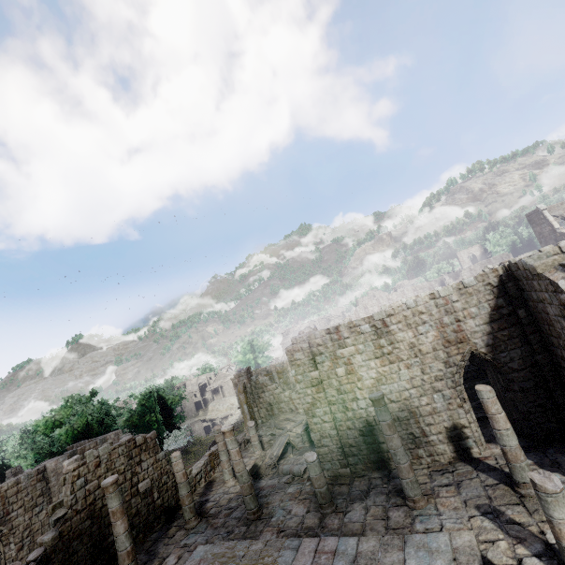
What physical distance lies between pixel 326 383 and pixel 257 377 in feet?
44.7

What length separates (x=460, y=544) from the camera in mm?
7999

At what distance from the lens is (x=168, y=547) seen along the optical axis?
41.8 feet

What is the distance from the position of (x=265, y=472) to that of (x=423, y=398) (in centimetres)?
1043

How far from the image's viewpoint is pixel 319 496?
466 inches

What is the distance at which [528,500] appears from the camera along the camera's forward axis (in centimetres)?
917

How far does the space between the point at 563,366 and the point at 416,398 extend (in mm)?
5277

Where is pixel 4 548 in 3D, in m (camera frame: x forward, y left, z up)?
(18.22, 17.59, -16.89)

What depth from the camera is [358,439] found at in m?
14.2

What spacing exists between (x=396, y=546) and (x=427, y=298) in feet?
29.8

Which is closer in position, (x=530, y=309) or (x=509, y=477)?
(x=509, y=477)

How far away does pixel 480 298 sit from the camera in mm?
12795

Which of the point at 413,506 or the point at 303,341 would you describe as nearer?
the point at 413,506

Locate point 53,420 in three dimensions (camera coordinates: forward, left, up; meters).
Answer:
(41.05, 32.17, -19.58)

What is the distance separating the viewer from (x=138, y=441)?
1573 cm

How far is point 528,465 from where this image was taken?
9.49 metres

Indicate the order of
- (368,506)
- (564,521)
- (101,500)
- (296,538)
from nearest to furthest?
(564,521), (296,538), (368,506), (101,500)

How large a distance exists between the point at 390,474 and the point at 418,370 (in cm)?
472

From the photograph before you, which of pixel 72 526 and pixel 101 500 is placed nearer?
pixel 72 526

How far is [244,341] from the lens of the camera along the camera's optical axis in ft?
256

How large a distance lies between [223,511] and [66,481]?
7.21 metres

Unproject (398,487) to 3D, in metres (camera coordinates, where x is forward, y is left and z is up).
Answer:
(12.01, -4.69, -8.35)

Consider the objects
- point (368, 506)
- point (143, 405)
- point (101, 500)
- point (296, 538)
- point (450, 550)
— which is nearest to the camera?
point (450, 550)
